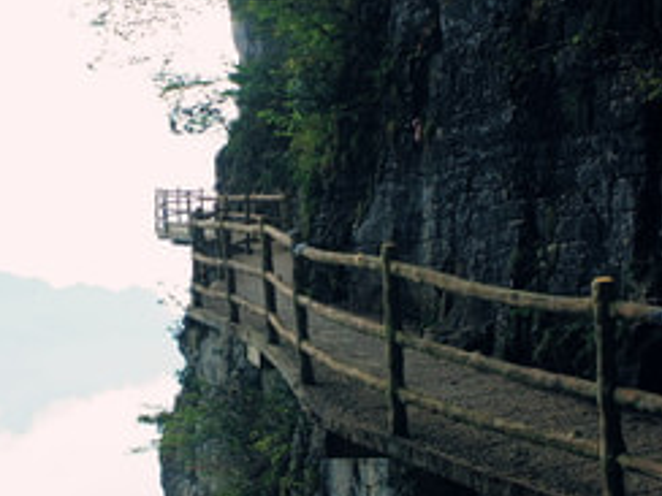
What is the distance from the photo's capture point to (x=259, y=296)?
12.9 m

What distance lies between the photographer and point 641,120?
7134 mm

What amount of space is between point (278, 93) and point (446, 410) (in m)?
9.45

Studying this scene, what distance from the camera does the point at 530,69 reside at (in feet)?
27.0

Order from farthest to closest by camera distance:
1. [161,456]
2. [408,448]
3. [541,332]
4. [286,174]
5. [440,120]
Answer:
1. [161,456]
2. [286,174]
3. [440,120]
4. [541,332]
5. [408,448]

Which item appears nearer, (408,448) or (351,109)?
(408,448)

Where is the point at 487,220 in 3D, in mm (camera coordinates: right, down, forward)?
(1419, -264, 8775)

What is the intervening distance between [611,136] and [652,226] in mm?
793

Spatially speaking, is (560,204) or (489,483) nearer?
(489,483)

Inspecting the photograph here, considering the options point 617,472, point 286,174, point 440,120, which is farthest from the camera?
point 286,174

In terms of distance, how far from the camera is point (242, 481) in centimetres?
1459

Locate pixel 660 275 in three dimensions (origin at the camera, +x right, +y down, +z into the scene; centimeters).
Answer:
(232, 18, 692)

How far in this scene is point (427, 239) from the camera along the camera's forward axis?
9643mm

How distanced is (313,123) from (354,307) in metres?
2.45

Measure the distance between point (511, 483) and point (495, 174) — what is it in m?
4.17

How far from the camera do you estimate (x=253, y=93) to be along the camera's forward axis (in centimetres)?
1424

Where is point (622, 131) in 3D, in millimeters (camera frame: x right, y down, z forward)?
(2191, -900, 7292)

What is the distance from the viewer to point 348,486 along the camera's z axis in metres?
10.6

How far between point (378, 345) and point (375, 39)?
147 inches

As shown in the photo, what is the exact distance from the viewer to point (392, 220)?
33.9ft

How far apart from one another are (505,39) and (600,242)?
7.20 ft

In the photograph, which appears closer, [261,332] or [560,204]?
[560,204]

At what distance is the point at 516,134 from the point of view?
8.44 meters
